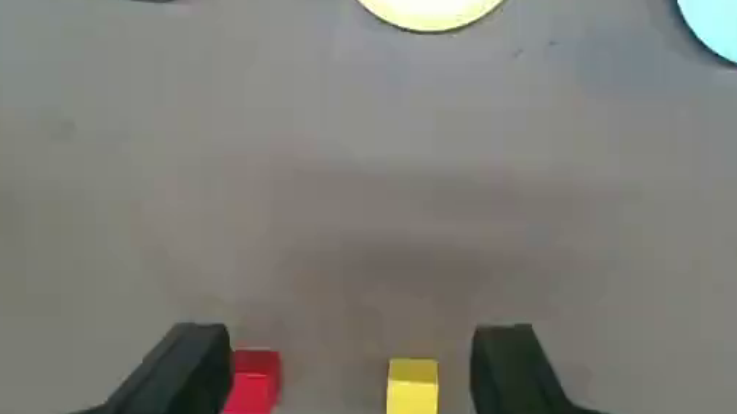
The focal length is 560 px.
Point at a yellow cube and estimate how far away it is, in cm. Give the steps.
Location: (412, 392)
Edges: (385, 393), (438, 393)
Size in the image = 438 − 385 = 53 px
True size ≈ 5.1 cm
Depth = focal length × true size / size in the image = 560 × 5.1 / 53 = 53.9 cm
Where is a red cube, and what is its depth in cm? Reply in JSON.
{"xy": [258, 384], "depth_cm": 54.6}
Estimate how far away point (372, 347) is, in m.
0.593
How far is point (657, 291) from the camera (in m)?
0.568
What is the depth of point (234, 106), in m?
0.563
